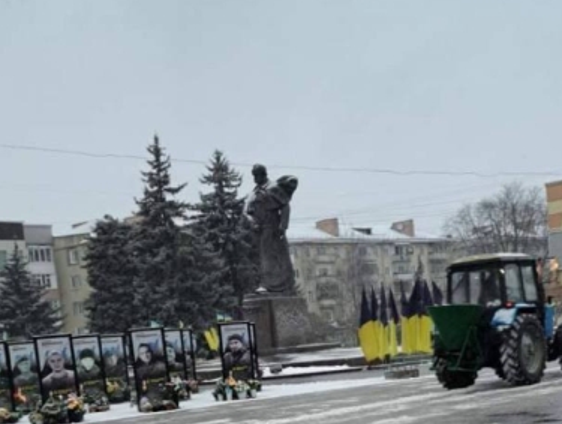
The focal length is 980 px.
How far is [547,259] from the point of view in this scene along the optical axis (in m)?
19.5

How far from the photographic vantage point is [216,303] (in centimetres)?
5286

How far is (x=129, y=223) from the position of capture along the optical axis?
65487 millimetres

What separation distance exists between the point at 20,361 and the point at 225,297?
108 ft

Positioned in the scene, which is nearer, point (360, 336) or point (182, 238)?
point (360, 336)

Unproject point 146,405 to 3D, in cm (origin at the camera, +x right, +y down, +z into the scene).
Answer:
(-280, 400, 2064)

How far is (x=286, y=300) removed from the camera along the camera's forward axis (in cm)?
3099

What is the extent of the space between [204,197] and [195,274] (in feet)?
18.8

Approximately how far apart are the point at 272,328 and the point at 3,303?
34.2 metres

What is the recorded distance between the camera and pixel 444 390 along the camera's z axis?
18.4 m

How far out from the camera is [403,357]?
28.2 meters

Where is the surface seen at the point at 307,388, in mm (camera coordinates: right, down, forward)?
(611, 3994, 22532)

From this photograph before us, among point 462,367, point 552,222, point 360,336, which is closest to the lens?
point 462,367

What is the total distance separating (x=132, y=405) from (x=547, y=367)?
9.15 metres

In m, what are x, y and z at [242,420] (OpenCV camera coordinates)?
(-0.64, 3.41, 16.38)

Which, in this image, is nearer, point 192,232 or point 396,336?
point 396,336

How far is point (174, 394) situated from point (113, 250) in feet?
117

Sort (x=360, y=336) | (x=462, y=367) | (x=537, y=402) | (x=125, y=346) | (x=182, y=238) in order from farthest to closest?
(x=182, y=238) > (x=360, y=336) > (x=125, y=346) > (x=462, y=367) > (x=537, y=402)

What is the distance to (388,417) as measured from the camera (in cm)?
1437

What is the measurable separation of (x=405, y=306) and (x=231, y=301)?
2445 centimetres

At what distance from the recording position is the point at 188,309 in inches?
2025

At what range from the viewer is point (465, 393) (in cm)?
1731
